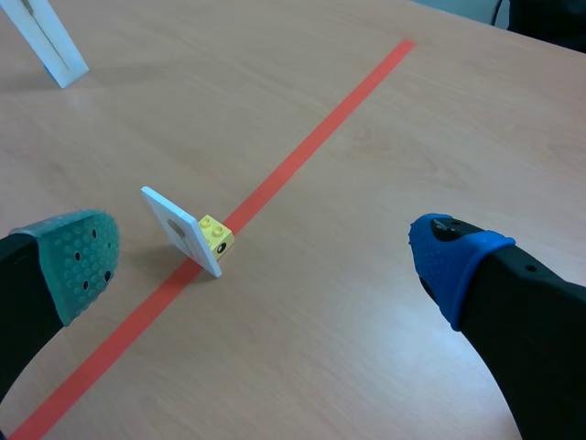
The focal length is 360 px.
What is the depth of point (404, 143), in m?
0.403
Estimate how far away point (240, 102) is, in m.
0.448
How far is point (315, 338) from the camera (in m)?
0.294
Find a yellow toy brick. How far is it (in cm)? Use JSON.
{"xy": [218, 236], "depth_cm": 32.6}
